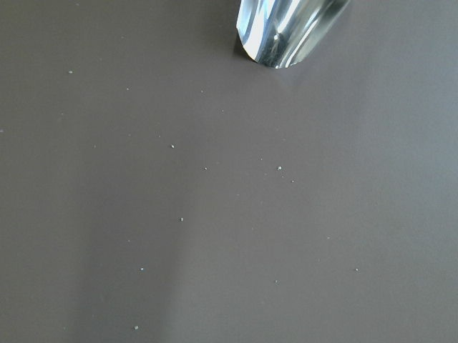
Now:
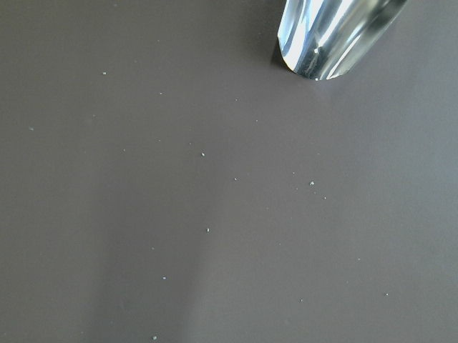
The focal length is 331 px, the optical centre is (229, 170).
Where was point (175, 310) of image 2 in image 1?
[155, 299]
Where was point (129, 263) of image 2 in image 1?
[106, 256]
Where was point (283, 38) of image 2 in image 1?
[242, 28]
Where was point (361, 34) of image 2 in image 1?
[317, 19]
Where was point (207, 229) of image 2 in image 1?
[181, 219]
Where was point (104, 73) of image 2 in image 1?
[71, 71]
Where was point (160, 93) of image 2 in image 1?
[127, 89]
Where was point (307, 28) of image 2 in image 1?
[265, 16]
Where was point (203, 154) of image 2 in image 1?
[173, 146]
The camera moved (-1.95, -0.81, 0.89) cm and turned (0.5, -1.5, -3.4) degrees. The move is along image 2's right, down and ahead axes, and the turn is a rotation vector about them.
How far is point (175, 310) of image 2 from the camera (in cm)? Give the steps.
Same point in image 1: (155, 299)
Lens distortion: small
With the camera's turn undone = (155, 299) rotated by (-0.5, 1.5, 3.4) degrees = (156, 297)
Parallax in x = 156 - 175 = -19 px
Pixels from centre = 156 - 229 = -73 px
Depth = (focal length · move right - pixels from centre · move ahead) / parallax = (331 · (-1.95) - (-73) · 0.89) / (-19) = (-645.45 - (-64.97)) / (-19) = -580.48 / (-19) = 30.6 cm
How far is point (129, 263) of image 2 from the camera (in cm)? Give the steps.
Same point in image 1: (106, 256)
Lens distortion: small
With the camera's turn undone = (106, 256) rotated by (-0.5, 1.5, 3.4) degrees = (111, 251)
Parallax in x = 111 - 129 = -18 px
Pixels from centre = 111 - 229 = -118 px
Depth = (focal length · move right - pixels from centre · move ahead) / parallax = (331 · (-1.95) - (-118) · 0.89) / (-18) = (-645.45 - (-105.02)) / (-18) = -540.43 / (-18) = 30.0 cm
